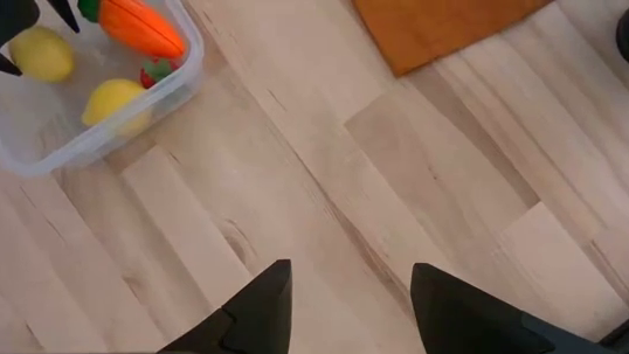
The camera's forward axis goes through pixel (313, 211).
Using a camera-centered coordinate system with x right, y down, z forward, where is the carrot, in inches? (-5.6, -6.0, 11.9)
